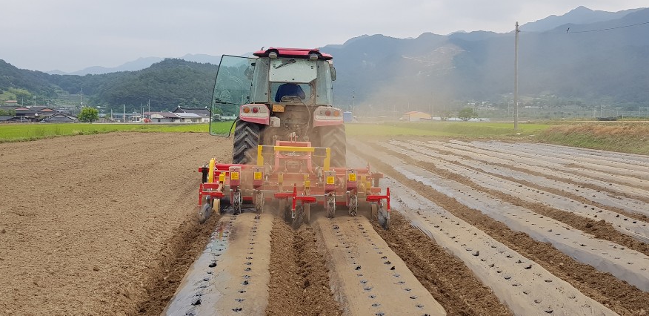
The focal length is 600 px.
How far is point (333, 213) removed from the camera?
327 inches

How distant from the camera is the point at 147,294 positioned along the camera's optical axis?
5.18 metres

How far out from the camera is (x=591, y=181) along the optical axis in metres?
13.5

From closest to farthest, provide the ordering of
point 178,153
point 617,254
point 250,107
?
1. point 617,254
2. point 250,107
3. point 178,153

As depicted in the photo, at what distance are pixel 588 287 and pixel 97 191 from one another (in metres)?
8.36

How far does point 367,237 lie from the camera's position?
7158 mm

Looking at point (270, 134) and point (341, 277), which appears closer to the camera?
point (341, 277)

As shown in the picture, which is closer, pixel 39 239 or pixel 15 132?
pixel 39 239

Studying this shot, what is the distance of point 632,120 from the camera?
47904 mm

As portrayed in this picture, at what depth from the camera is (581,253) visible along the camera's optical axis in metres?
6.58

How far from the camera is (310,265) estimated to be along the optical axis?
611 centimetres

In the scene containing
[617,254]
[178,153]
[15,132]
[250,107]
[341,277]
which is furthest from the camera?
[15,132]

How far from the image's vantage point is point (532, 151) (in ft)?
77.8

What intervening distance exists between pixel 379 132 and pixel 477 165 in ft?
70.4

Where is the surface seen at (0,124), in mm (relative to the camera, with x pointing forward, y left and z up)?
(52296, 27950, 2847)

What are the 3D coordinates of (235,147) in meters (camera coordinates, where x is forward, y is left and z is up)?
(9.89, 1.45, 0.16)

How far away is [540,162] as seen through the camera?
18637mm

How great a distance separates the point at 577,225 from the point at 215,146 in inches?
725

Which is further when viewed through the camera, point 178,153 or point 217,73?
point 178,153

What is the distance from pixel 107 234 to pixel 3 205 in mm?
2838

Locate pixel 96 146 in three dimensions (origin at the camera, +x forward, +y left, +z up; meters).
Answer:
(22.37, 8.43, 0.43)

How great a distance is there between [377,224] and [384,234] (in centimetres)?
58

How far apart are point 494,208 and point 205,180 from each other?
4.79 m
